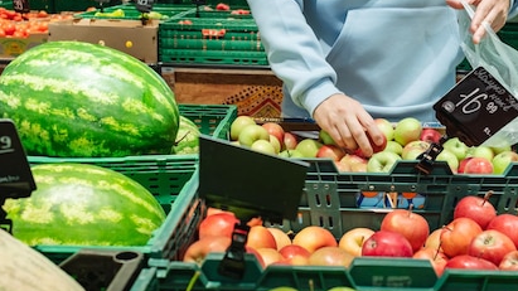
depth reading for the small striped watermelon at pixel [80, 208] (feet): 4
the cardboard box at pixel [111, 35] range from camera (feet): 9
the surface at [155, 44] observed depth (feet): 9
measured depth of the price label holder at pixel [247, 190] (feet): 3
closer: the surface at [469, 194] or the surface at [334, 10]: surface at [469, 194]
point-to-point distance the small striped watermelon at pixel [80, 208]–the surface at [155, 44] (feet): 5
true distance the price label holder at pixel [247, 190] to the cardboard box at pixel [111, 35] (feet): 6
